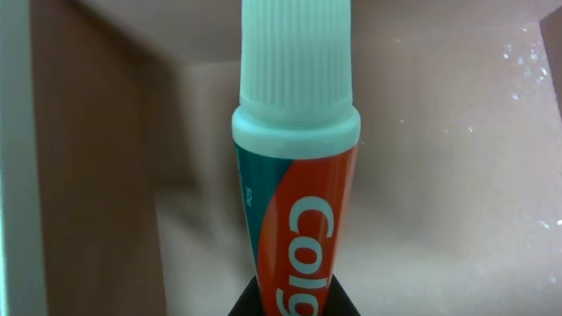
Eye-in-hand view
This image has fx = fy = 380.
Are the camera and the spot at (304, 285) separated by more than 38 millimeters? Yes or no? Yes
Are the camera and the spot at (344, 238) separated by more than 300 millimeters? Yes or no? No
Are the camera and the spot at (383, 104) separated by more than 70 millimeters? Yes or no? Yes
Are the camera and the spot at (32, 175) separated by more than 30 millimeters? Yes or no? Yes
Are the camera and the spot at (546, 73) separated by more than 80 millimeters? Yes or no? Yes
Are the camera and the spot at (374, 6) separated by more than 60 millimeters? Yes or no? Yes
